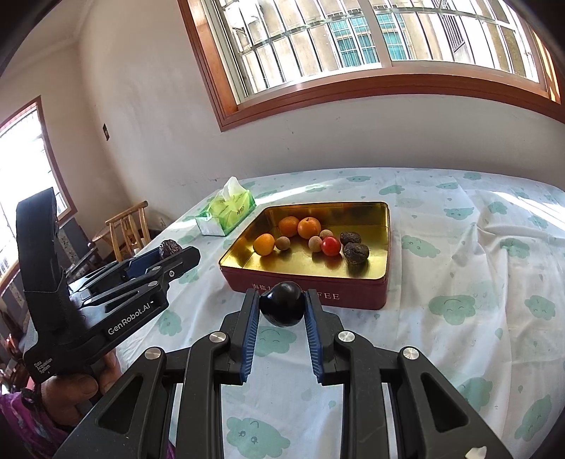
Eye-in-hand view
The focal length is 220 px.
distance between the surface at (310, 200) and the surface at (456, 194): 35.5 cm
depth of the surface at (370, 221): 35.8 cm
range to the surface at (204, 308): 31.2 cm
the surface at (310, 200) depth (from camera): 51.6 cm
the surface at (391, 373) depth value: 6.2 cm
